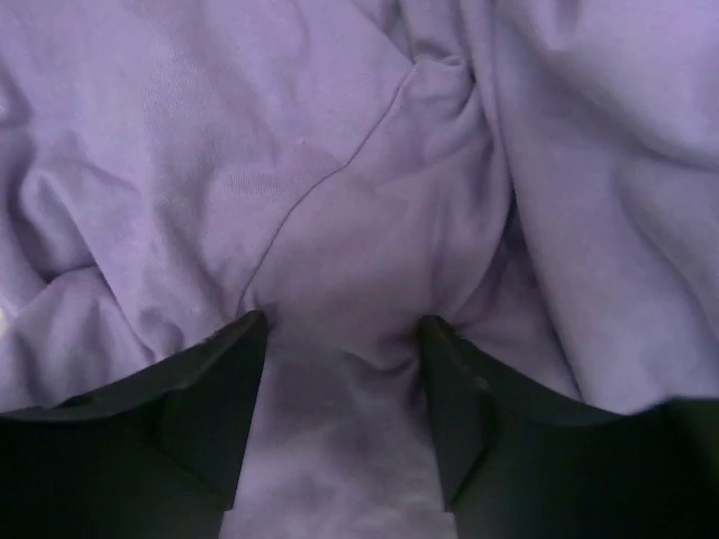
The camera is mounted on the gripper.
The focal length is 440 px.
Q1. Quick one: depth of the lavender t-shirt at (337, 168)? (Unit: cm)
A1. Around 13.4 cm.

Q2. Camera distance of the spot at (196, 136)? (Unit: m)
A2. The depth is 0.129 m.

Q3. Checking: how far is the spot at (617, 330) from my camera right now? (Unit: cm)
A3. It's 11.5 cm away.

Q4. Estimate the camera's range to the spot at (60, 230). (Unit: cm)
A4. That's 14.4 cm.

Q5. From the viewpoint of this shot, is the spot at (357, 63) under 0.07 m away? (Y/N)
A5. N

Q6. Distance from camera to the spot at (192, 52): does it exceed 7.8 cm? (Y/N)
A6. Y

